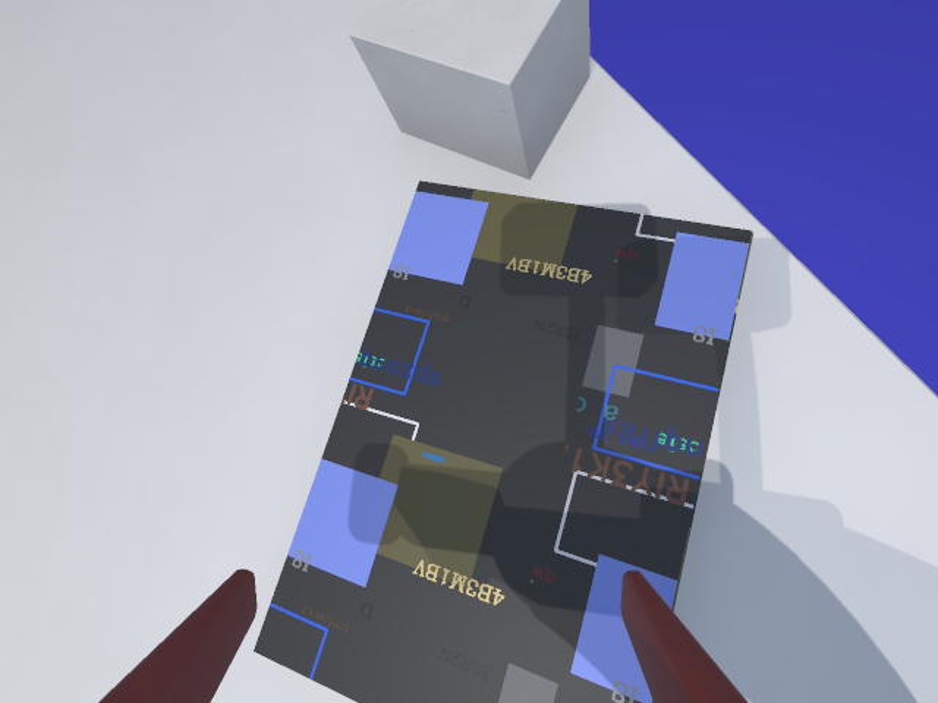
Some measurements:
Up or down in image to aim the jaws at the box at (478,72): up
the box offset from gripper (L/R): right by 12 mm
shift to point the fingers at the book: right by 27 mm; up by 6 mm
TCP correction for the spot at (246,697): left by 94 mm; down by 110 mm
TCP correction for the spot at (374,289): left by 43 mm; up by 72 mm
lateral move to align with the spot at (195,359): left by 147 mm
